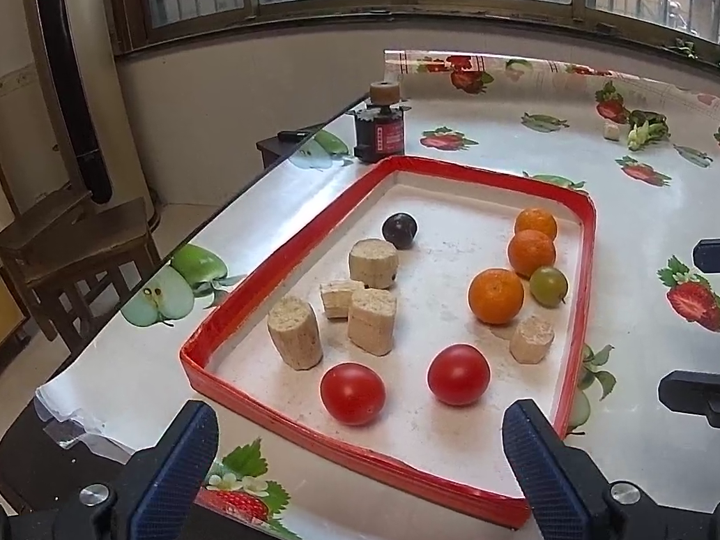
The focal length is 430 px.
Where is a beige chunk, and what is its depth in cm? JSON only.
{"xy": [293, 327], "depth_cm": 22.9}
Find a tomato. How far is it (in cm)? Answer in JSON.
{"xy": [459, 368], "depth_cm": 21.1}
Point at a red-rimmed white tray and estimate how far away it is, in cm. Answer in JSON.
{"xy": [440, 453], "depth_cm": 20.3}
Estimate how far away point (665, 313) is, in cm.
26.4
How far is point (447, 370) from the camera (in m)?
0.212
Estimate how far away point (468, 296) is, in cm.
26.9
